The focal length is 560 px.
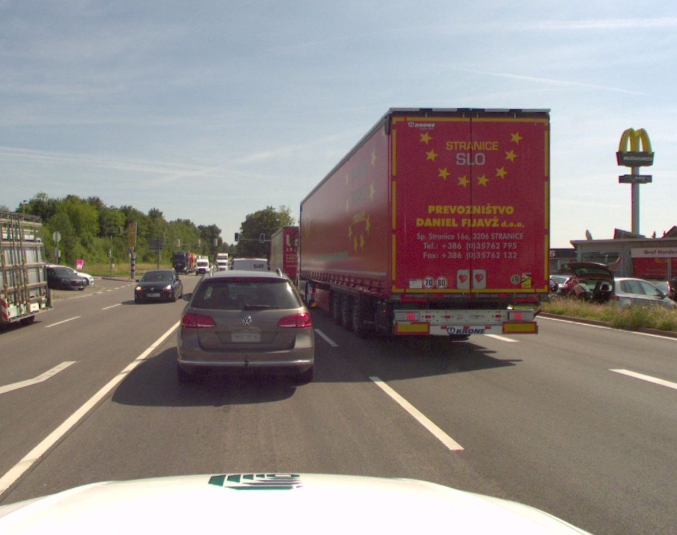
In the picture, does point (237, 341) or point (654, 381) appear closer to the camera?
point (237, 341)

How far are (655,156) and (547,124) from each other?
48.1m

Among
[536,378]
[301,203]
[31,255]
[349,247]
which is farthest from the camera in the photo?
[301,203]

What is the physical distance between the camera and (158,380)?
706 cm

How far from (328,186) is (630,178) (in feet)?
142

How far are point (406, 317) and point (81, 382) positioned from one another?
5143 millimetres

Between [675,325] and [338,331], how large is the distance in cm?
711

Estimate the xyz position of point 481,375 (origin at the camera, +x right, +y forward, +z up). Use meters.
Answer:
(1.84, 8.01, -1.44)

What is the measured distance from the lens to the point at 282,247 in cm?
3357

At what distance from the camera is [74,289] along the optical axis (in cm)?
3421

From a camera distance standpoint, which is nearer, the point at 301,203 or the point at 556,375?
the point at 556,375

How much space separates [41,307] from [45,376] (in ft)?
28.4

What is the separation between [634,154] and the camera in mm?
51167

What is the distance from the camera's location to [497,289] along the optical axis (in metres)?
9.38

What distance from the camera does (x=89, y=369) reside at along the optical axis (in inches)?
304

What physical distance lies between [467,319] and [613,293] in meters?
11.1

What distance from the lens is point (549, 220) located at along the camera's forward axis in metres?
9.52

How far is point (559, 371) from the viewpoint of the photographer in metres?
8.57

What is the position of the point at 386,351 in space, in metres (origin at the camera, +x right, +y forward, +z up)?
(0.70, 9.59, -1.37)

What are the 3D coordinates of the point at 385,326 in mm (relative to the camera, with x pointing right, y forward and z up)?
(660, 9338, -940)

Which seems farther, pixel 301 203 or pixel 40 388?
pixel 301 203

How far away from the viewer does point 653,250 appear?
3521cm

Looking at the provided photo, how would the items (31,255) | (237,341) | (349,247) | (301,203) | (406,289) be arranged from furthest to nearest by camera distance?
(301,203)
(31,255)
(349,247)
(406,289)
(237,341)
